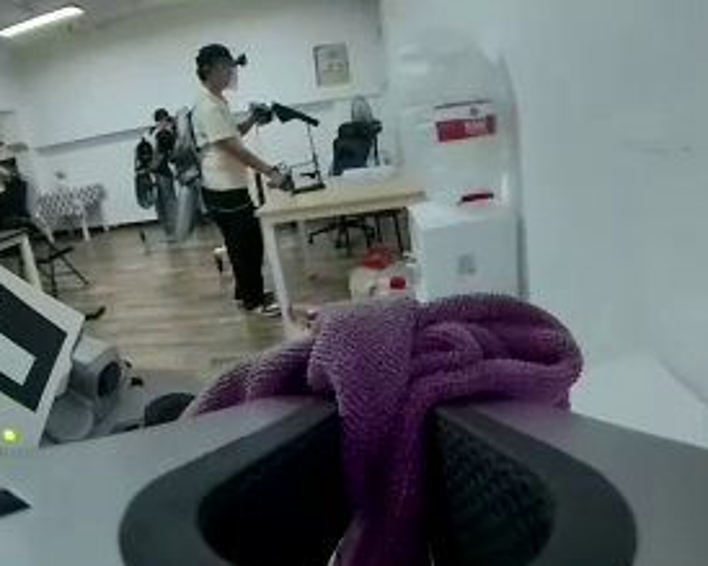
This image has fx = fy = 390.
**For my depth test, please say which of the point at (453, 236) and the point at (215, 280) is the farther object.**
The point at (215, 280)

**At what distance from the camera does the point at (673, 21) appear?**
Approximately 32 centimeters

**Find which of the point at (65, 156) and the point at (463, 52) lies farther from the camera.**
The point at (65, 156)

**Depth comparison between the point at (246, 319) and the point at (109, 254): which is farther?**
The point at (109, 254)

